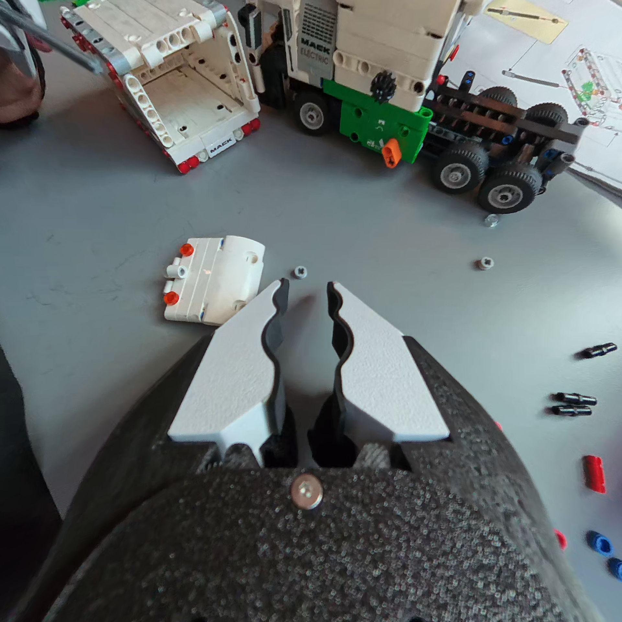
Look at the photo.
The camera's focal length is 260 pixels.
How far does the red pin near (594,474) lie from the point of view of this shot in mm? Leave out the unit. 126
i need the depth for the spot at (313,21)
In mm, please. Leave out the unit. 142
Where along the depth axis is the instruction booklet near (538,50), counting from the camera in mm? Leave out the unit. 216
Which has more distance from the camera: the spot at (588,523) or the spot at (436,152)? spot at (436,152)
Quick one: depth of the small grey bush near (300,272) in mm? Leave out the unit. 168
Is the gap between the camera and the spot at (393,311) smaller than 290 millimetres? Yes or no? yes
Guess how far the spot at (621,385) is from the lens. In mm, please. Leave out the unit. 141
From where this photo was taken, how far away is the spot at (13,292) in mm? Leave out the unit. 167
